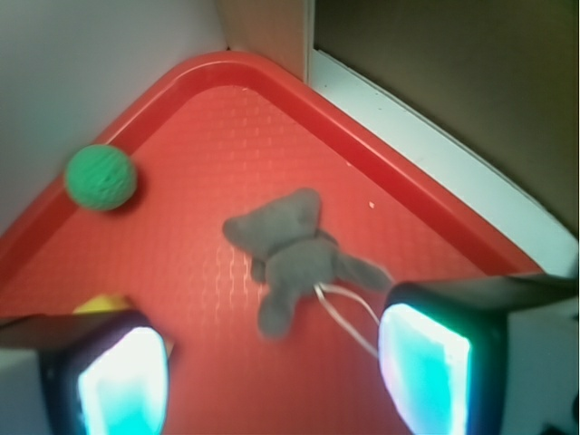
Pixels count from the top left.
what is distance of the mouse at [294, 255] to the camera
14.2 cm.
Along the optical axis, what's the offset from the spot at [242, 352] to the spot at [82, 210]?
3.1 cm.
Check whether the distance from the camera to the spot at [171, 273] exceeds 25 cm.
No.
Give the depth of the tray at [381, 163] relative to the camera.
17.5 cm.
